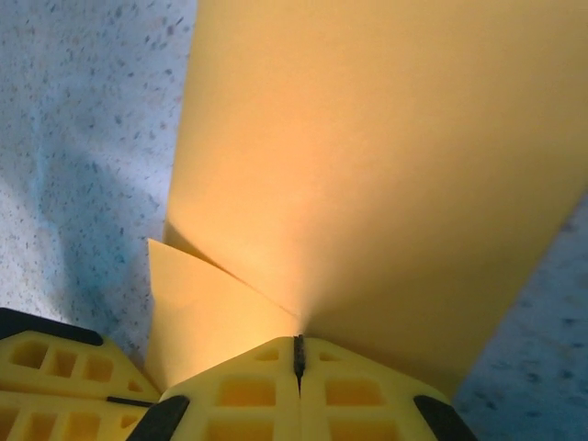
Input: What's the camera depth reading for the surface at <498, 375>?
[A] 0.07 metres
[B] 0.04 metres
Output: A
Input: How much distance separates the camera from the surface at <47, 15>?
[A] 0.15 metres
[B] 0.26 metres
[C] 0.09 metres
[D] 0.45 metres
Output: A
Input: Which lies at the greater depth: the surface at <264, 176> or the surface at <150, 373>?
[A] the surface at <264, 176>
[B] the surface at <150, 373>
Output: B
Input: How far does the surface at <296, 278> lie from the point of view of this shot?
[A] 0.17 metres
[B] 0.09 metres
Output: B
